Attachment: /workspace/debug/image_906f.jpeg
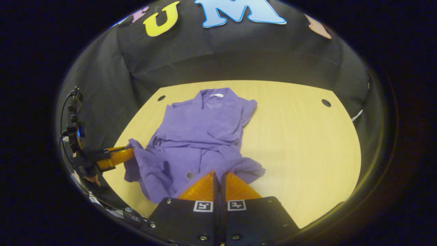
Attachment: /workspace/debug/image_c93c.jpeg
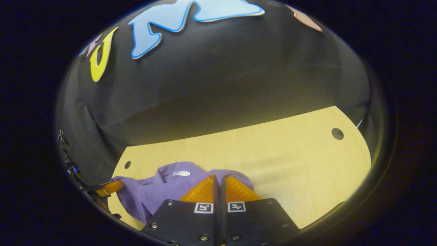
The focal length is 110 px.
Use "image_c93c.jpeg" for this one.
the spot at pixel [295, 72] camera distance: 21.5cm
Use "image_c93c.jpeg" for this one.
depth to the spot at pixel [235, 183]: 11.0cm
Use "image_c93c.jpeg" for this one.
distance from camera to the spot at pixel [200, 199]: 7.6cm
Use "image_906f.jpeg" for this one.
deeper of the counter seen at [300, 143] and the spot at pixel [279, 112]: the spot at pixel [279, 112]
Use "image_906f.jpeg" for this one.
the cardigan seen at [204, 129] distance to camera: 30.1cm
